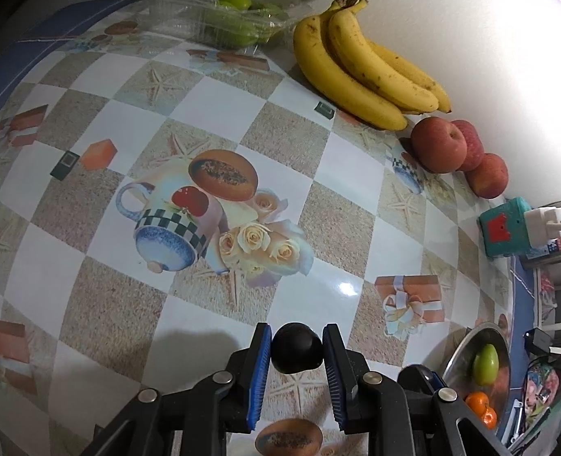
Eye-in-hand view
Please compute the straight-line distance between the checkered printed counter seen at x=224, y=98 and point x=385, y=367. In inches, please.
Around 11in, point to point.

How much distance lies between point x=194, y=273 and point x=423, y=122, point to point? In inches, please.
Somewhere around 12in.

the checkered printed counter seen at x=224, y=98 further than 3in from cam
yes

Point x=192, y=68 is how far from point x=159, y=281? In inches, please.
8in or so.

quick q: point x=192, y=68 under 4in from the cam?
no

Depth comparison between point x=159, y=281 and point x=423, y=122: which is farther?
Point x=423, y=122 is deeper.

how far away is point x=385, y=367 from the camera in this shot
In inches, please.
About 7in from the camera.

As seen in the photo, which lies farther from the camera: point x=141, y=96 or point x=194, y=273?
The farther one is point x=141, y=96.

